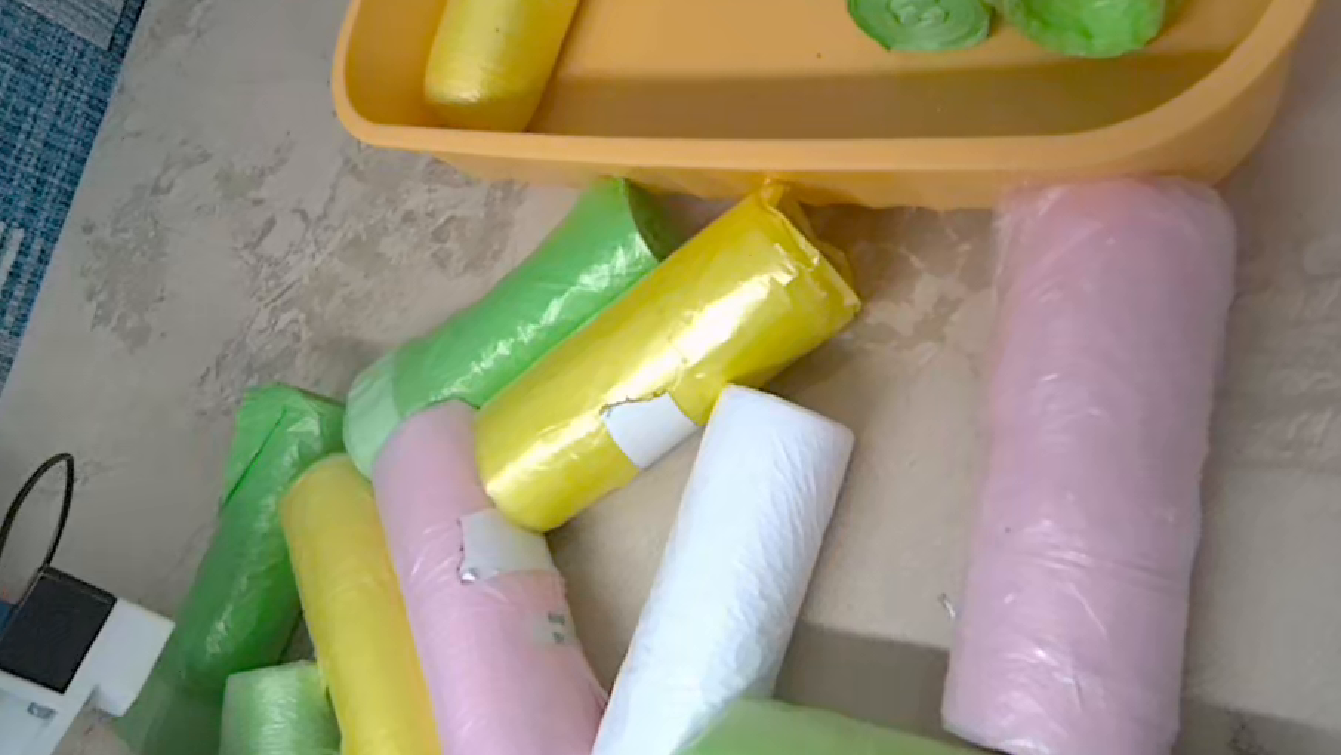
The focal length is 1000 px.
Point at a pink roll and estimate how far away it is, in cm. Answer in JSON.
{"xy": [1110, 255], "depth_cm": 24.5}
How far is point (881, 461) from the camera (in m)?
0.31
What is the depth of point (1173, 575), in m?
0.23
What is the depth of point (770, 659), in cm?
28.3
